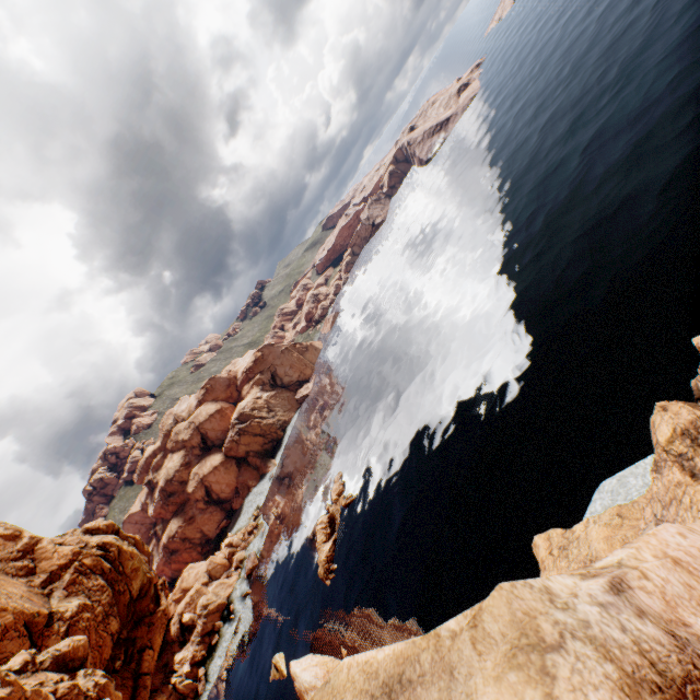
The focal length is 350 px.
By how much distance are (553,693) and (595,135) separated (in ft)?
218

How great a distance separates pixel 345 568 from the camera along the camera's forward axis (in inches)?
1873

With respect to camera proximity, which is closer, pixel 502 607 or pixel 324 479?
pixel 502 607

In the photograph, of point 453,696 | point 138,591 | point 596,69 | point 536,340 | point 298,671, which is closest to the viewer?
point 453,696

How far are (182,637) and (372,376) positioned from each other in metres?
65.5

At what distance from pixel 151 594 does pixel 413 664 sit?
56920 millimetres

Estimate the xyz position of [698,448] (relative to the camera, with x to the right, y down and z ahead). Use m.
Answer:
(13.36, 3.80, 13.42)

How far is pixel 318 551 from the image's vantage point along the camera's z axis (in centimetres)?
5300

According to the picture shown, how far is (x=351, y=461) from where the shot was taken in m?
62.0

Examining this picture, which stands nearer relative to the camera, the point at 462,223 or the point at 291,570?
the point at 291,570

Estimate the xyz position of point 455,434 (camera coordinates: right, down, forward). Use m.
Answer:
(12.84, 10.32, 42.59)

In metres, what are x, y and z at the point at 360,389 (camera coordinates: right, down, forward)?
(2.24, 8.60, 75.44)

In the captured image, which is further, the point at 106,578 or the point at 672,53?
the point at 672,53

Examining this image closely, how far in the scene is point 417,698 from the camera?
4320mm

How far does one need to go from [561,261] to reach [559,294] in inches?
211

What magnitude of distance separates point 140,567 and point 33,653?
20.2 meters

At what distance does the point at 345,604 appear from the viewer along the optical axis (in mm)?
43781

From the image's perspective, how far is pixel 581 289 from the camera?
37500mm

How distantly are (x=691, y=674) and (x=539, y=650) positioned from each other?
1.25m

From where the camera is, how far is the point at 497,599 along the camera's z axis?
4332 millimetres

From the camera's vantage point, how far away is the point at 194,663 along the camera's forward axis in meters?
66.9

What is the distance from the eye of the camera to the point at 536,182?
57.2 metres

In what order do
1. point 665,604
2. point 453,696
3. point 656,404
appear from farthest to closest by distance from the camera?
point 656,404 > point 453,696 > point 665,604
